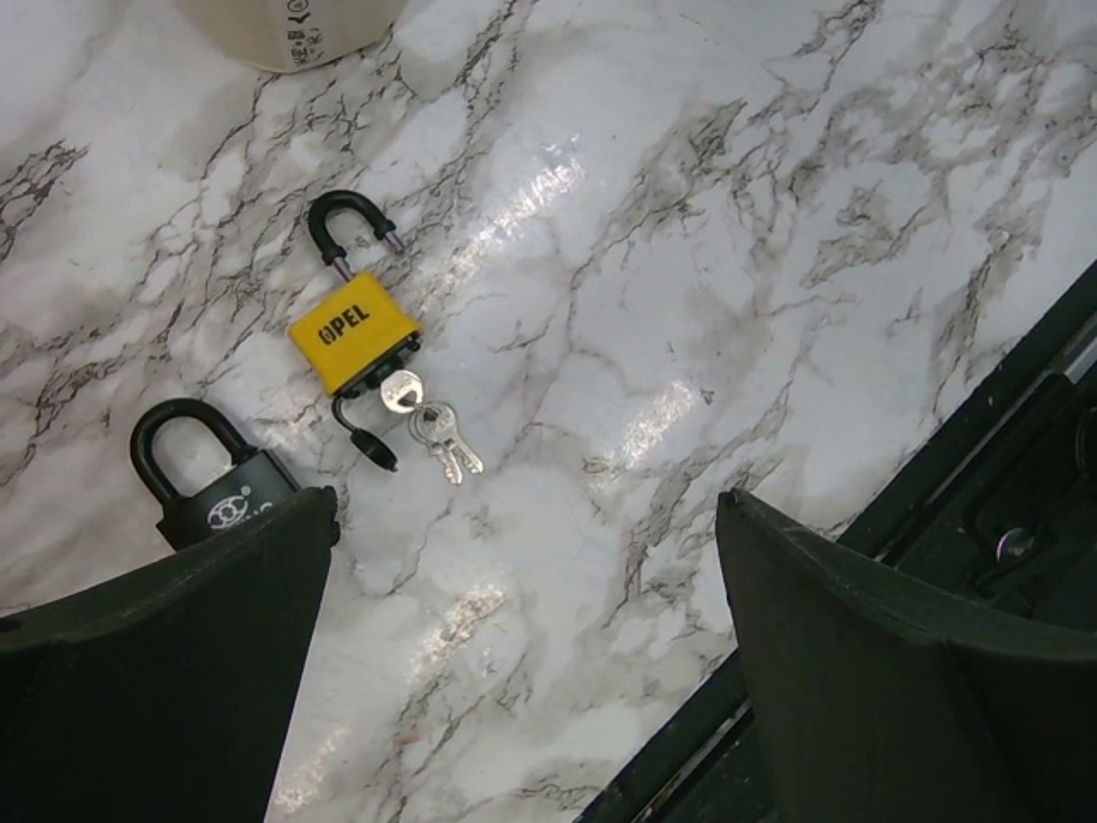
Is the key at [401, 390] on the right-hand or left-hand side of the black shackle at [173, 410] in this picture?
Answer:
right
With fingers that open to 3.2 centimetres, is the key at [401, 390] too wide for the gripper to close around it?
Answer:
no
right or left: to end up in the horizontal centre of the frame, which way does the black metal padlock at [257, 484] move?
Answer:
right
